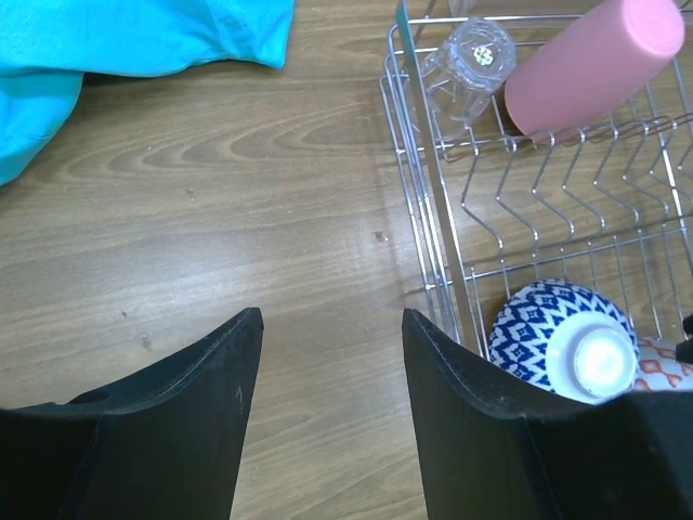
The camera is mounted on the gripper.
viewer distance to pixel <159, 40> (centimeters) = 27.5
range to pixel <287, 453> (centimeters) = 31.4
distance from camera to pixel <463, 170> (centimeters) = 37.7
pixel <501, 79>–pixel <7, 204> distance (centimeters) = 34.7
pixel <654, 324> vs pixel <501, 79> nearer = pixel <501, 79>
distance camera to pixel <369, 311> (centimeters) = 34.2
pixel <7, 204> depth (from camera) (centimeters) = 28.4
